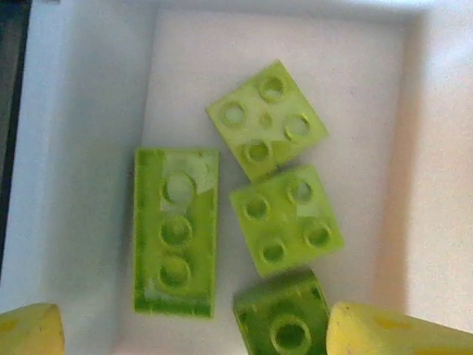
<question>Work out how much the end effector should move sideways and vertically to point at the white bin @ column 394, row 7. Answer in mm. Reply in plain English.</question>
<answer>For the TCP to aim directly at the white bin @ column 394, row 7, the required in-plane correction is 69 millimetres right and 57 millimetres up.</answer>
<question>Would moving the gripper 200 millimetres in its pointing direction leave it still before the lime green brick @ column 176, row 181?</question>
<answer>No.</answer>
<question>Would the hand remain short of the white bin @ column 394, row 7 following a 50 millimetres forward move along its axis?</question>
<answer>Yes.</answer>
